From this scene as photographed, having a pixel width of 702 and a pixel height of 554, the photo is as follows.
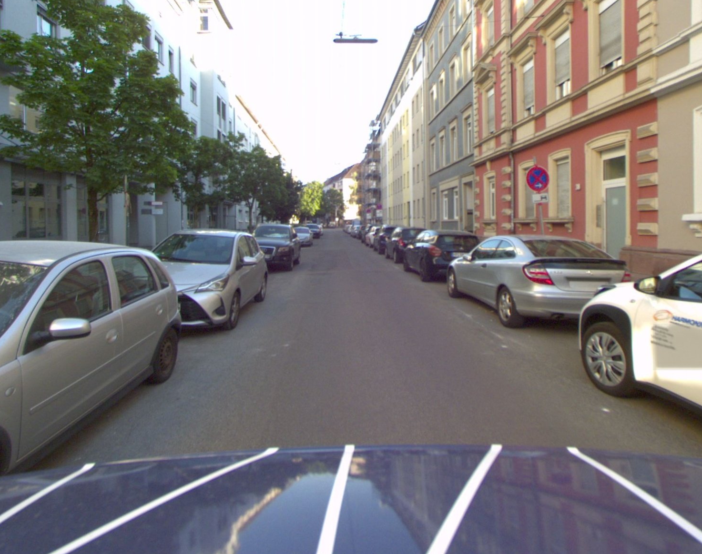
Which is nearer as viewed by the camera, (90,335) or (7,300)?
(7,300)

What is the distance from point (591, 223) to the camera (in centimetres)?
1145

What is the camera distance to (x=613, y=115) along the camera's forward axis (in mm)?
10028

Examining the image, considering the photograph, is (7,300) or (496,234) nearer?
(7,300)

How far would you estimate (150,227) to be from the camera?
24304mm

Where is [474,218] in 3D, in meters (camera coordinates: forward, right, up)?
(20.73, 5.98, 2.86)

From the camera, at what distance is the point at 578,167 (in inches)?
463

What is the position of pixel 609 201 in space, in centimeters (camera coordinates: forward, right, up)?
(1107, 670, 199)

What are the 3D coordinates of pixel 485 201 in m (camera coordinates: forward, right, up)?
(18.71, 5.92, 3.37)

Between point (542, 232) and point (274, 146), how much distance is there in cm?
6407

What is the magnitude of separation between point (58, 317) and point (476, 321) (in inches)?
247

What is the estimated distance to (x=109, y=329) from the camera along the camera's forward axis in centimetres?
355

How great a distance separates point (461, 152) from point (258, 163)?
13702 millimetres

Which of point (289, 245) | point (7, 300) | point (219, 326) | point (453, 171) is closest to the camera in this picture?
point (7, 300)

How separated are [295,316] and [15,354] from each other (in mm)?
5748

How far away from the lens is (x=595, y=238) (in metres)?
11.4

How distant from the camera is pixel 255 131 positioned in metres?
53.9

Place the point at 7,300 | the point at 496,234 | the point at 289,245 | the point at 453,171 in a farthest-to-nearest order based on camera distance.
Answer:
the point at 453,171 → the point at 496,234 → the point at 289,245 → the point at 7,300

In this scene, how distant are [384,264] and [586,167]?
8.67 metres

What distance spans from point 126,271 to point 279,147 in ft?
246

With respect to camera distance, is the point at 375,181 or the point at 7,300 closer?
the point at 7,300

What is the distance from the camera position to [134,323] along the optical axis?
385 cm

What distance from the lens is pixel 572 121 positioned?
39.1 ft
